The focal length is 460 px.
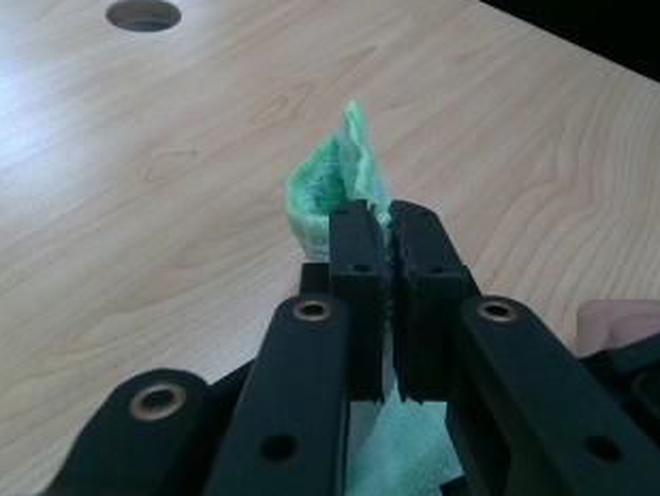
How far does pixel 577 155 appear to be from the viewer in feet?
0.95

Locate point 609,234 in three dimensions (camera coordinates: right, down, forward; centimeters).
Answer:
(15.5, -0.8, 24.9)

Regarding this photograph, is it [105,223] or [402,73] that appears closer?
[105,223]

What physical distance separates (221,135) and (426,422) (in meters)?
0.18

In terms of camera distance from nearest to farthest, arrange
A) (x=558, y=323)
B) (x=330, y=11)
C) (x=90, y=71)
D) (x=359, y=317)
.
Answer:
1. (x=359, y=317)
2. (x=558, y=323)
3. (x=90, y=71)
4. (x=330, y=11)

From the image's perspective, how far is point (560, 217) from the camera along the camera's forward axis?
0.828ft

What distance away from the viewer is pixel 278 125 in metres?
0.27

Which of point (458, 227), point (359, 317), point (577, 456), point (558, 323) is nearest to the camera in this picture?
point (577, 456)

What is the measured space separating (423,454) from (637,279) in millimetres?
158

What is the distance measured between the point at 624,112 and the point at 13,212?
388 mm

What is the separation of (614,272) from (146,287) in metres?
0.23

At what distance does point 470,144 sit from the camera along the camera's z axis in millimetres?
283

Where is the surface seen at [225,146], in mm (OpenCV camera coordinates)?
(-57, -55, 253)

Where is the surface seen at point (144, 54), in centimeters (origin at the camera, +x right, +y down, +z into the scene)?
(-11.8, -12.3, 29.7)

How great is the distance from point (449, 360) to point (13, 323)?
17.0 centimetres

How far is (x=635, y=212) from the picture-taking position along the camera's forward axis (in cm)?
26.3

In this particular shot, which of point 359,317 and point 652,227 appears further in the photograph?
point 652,227

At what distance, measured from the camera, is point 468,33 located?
375 mm

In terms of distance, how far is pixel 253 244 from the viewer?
0.21m

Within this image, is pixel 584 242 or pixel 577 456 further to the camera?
pixel 584 242

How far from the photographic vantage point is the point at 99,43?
29.8 centimetres

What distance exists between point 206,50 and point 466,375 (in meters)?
0.30

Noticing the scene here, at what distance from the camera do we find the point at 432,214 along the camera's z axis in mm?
106
